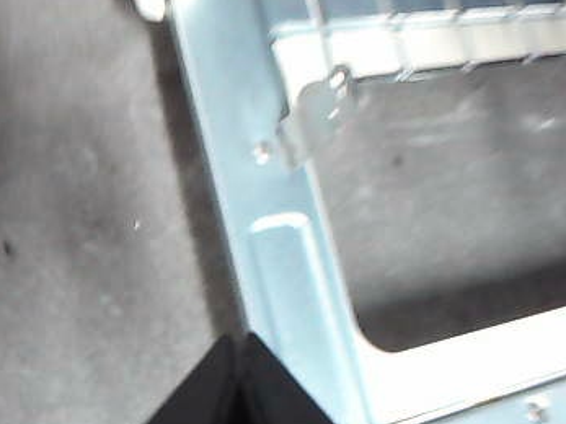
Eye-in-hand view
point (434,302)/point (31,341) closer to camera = Point (31,341).
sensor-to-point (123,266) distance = 23.8cm.
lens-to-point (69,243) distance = 23.3cm.
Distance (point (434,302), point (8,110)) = 16.6cm.
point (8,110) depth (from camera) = 23.5cm.
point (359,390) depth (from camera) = 21.2cm.
